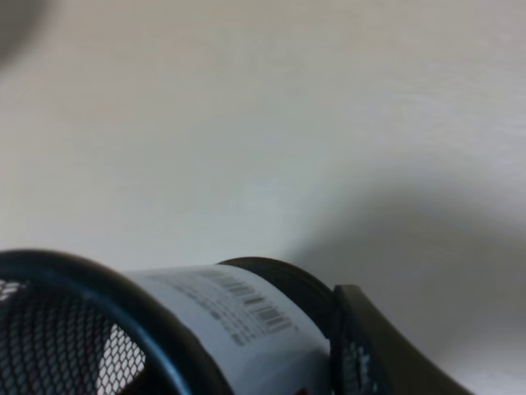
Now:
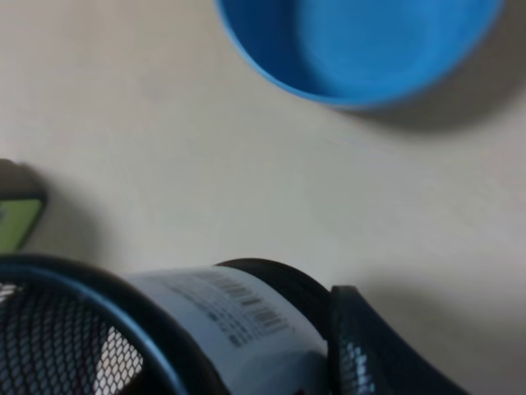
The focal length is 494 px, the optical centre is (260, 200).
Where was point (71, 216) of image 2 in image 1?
out of view
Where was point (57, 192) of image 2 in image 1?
out of view
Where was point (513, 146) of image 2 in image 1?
[51, 89]
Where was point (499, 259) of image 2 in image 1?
[75, 200]
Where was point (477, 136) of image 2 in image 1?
[19, 85]
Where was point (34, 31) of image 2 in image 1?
out of view
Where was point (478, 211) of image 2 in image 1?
[44, 159]
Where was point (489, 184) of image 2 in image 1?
[44, 131]
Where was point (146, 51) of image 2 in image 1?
out of view
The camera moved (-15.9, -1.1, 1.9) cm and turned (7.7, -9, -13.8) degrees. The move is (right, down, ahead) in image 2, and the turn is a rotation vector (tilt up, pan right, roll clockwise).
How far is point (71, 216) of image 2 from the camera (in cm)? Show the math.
Match in image 1: out of view, so can't triangulate
Estimated depth: about 28.4 cm
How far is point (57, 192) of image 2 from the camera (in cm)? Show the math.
Match in image 1: out of view, so can't triangulate
Estimated depth: about 28.6 cm
